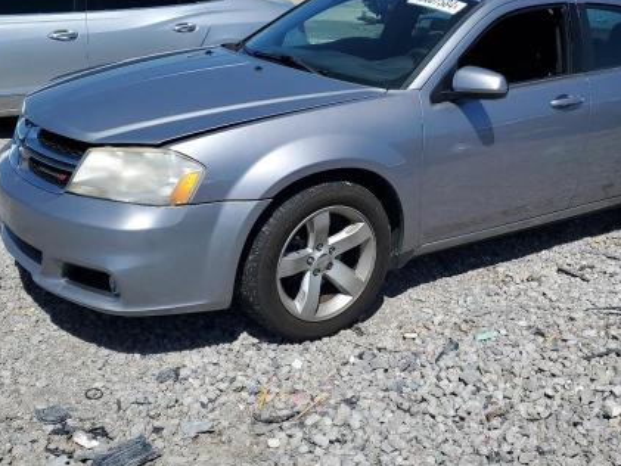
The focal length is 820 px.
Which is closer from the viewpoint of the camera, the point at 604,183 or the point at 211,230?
the point at 211,230

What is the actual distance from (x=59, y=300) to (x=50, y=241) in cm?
73

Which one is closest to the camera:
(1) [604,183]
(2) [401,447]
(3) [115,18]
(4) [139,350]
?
(2) [401,447]

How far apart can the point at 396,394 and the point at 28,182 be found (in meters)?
1.84

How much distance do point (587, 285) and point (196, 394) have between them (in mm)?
2352

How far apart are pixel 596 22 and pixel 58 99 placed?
2.98 metres

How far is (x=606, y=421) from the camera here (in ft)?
10.9

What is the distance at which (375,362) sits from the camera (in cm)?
369

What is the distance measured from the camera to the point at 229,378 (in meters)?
3.55

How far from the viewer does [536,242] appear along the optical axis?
515cm

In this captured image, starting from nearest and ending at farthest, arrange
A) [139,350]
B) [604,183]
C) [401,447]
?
[401,447]
[139,350]
[604,183]

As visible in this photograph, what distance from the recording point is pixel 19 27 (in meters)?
6.78

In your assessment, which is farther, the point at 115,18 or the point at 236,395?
the point at 115,18

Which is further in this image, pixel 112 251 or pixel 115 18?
pixel 115 18

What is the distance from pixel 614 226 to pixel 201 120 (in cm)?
329

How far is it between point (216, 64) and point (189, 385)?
1.71 m

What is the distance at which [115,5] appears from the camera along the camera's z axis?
724 cm

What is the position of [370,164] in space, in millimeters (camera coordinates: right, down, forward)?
(272, -308, 3660)

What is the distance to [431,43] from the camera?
405cm

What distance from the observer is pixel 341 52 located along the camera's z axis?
4306 millimetres

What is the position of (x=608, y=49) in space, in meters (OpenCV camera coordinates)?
(1.75, -1.08, 4.67)

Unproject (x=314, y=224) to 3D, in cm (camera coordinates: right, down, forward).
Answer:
(2, -4, 361)

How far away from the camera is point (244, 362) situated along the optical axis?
3667 mm
